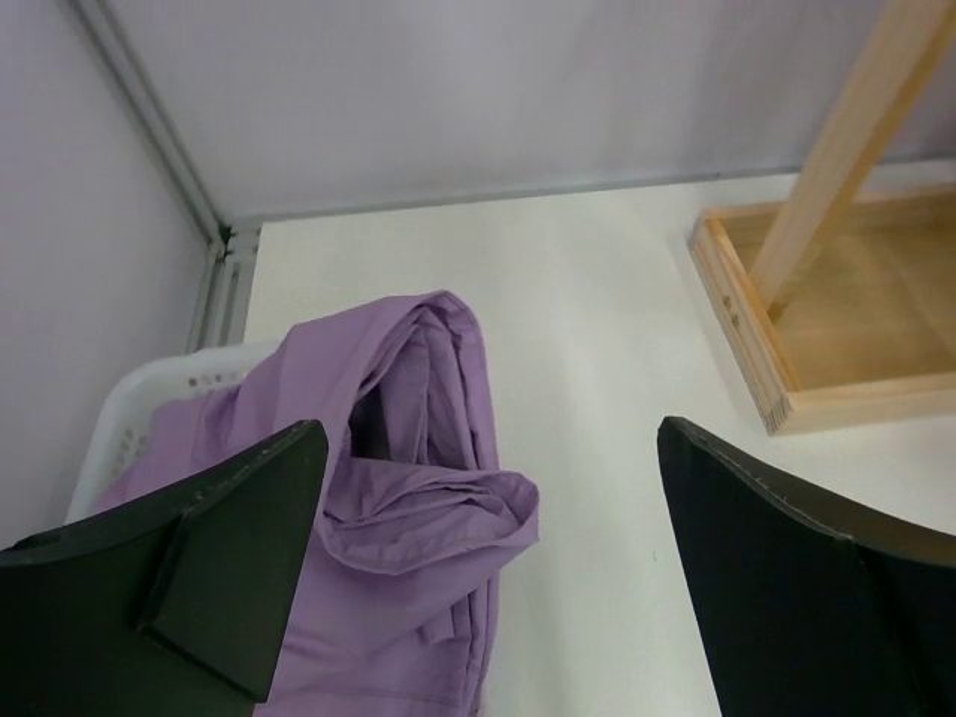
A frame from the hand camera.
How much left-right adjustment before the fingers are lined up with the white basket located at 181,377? left by 23.6 centimeters
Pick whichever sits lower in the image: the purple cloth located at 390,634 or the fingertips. the purple cloth located at 390,634
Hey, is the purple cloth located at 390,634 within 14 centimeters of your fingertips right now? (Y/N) N
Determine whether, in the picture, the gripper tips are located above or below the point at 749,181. below
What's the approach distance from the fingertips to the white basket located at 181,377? 19.3 centimeters
